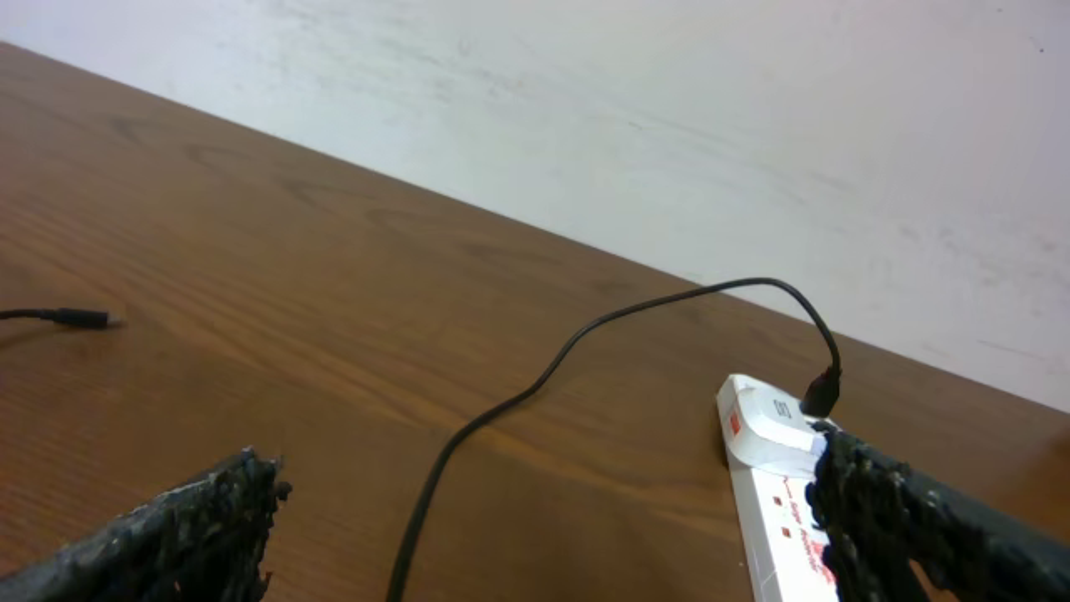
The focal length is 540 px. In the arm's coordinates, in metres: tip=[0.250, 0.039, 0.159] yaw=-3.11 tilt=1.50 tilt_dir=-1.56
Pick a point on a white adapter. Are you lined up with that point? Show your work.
White adapter: at (774, 445)
Spot straight below the gripper: below the picture
Gap right in the picture ≈ 0.182 m
Gap up in the picture ≈ 0.176 m
Picture right, in the arm's axes = (cos(yaw), sin(yaw)) = (cos(-3.11), sin(-3.11)) = (-1.000, -0.032)
Picture up, in the arm's axes = (-sin(yaw), cos(yaw)) = (0.032, -1.000)
Move = gap right × picture right + gap up × picture up = 0.182 × (-1.000, -0.032) + 0.176 × (0.032, -1.000) = (-0.176, -0.182) m
Target = tip + move = (0.250, 0.039) + (-0.176, -0.182) = (0.074, -0.143) m
Distance to move = √((-0.176)² + (-0.182)²) = 0.253 m
Lined up (within 0.02 m)? 0.253 ≥ 0.02, so no
